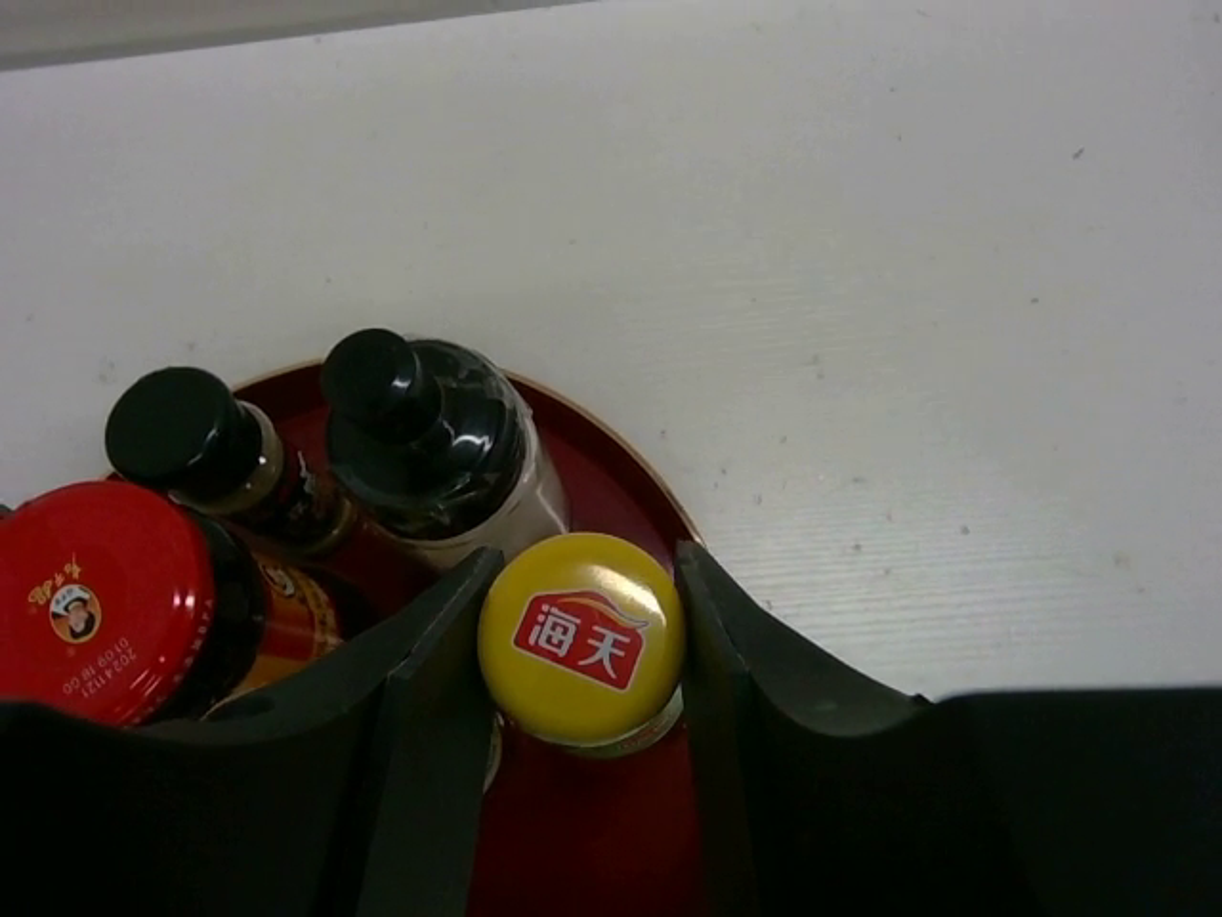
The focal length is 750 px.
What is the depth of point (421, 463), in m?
0.206
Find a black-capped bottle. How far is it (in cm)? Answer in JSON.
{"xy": [434, 447], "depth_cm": 20.5}
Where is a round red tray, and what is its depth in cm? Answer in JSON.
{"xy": [592, 839], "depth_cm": 27.8}
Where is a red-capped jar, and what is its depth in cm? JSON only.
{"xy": [142, 616], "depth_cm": 17.8}
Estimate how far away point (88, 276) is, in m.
0.383
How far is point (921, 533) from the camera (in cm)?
31.0
